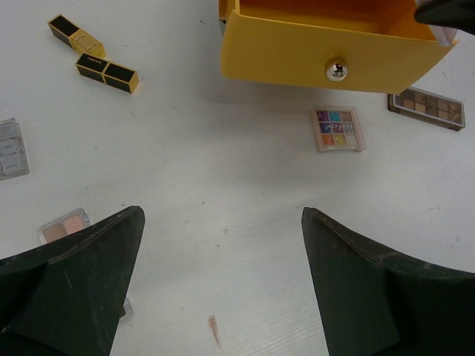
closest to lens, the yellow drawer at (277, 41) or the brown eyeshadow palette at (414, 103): the yellow drawer
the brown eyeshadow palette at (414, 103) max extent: 5 inches
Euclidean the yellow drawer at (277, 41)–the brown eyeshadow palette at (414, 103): 13 inches
